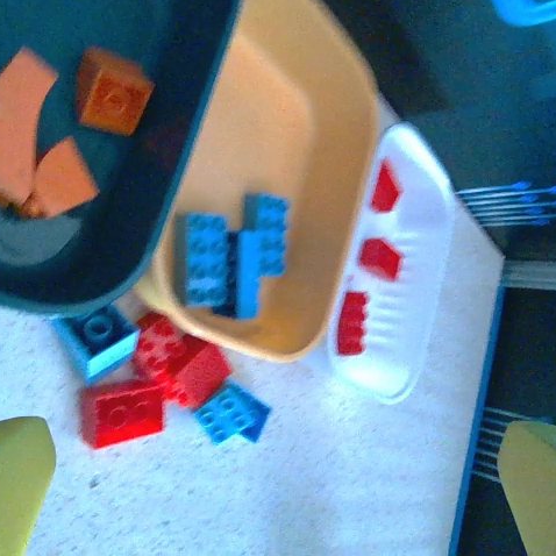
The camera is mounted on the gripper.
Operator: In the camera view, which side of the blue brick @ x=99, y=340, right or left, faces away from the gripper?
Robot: Left.
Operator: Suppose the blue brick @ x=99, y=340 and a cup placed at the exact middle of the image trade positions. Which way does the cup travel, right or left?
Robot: Left.
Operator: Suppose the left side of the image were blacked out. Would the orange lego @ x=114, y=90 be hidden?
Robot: Yes.
